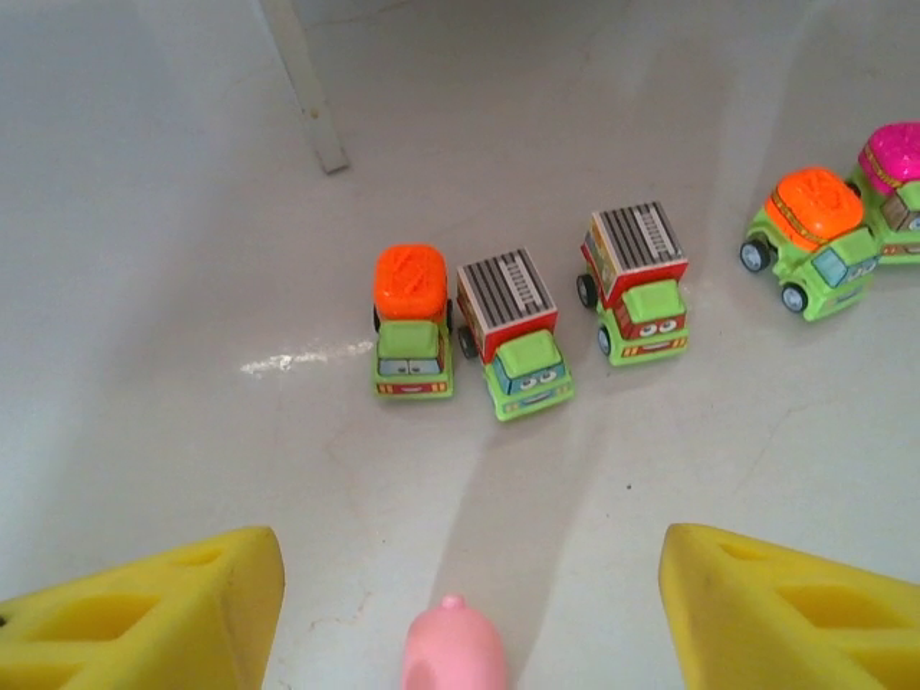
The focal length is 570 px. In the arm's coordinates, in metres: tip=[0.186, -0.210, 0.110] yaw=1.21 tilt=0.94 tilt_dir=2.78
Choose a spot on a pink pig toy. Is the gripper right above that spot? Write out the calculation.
Pink pig toy: at (454, 653)
Spot straight below the gripper: (472, 599)
Offset right in the image ~ -0.005 m
Offset up in the image ~ -0.015 m
Image right, in the arm's axes = (cos(yaw), sin(yaw)) = (cos(1.21), sin(1.21)) = (0.353, 0.936)
Image up, in the arm's axes = (-sin(yaw), cos(yaw)) = (-0.936, 0.353)
Move = offset right * image right + offset up * image up = -0.005 * (0.353, 0.936) + (-0.015) * (-0.936, 0.353) = (0.012, -0.010) m
Goal = tip + move = (0.186, -0.210) + (0.012, -0.010) = (0.198, -0.220) m
Distance to move = sqrt(0.012**2 + (-0.010)**2) = 0.016 m
Lined up (within 0.02 m)? 0.016 < 0.02, so yes
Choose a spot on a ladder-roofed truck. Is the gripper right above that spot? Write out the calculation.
Ladder-roofed truck: at (509, 309)
Spot straight below the gripper: (472, 599)
Offset right in the image ~ 0.014 m
Offset up in the image ~ 0.084 m
Image right, in the arm's axes = (cos(yaw), sin(yaw)) = (cos(1.21), sin(1.21)) = (0.353, 0.936)
Image up, in the arm's axes = (-sin(yaw), cos(yaw)) = (-0.936, 0.353)
Move = offset right * image right + offset up * image up = 0.014 * (0.353, 0.936) + 0.084 * (-0.936, 0.353) = (-0.074, 0.043) m
Goal = tip + move = (0.186, -0.210) + (-0.074, 0.043) = (0.112, -0.167) m
Distance to move = sqrt((-0.074)**2 + 0.043**2) = 0.086 m
Lined up (within 0.02 m)? 0.086 >= 0.02, so no
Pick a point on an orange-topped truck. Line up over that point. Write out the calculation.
Orange-topped truck: at (810, 230)
Spot straight below the gripper: (472, 599)
Offset right in the image ~ 0.123 m
Offset up in the image ~ 0.116 m
Image right, in the arm's axes = (cos(yaw), sin(yaw)) = (cos(1.21), sin(1.21)) = (0.353, 0.936)
Image up, in the arm's axes = (-sin(yaw), cos(yaw)) = (-0.936, 0.353)
Move = offset right * image right + offset up * image up = 0.123 * (0.353, 0.936) + 0.116 * (-0.936, 0.353) = (-0.065, 0.156) m
Goal = tip + move = (0.186, -0.210) + (-0.065, 0.156) = (0.121, -0.054) m
Distance to move = sqrt((-0.065)**2 + 0.156**2) = 0.169 m
Already lined up (within 0.02 m)? 0.169 >= 0.02, so no
